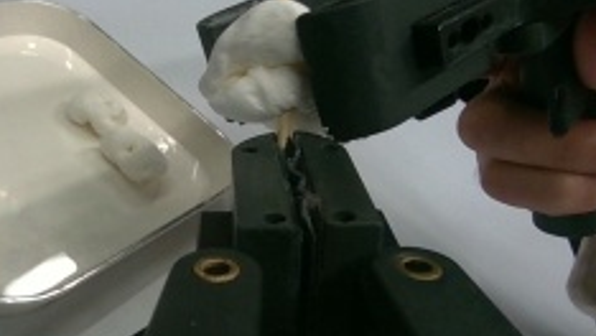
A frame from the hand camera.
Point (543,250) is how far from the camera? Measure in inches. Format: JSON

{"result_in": 15.6}

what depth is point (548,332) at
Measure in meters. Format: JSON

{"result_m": 0.325}

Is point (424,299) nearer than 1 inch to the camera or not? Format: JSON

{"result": false}

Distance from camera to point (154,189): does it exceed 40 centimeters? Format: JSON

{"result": false}

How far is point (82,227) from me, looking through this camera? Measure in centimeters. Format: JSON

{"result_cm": 20.8}

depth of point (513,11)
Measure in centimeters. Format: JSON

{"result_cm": 11.1}

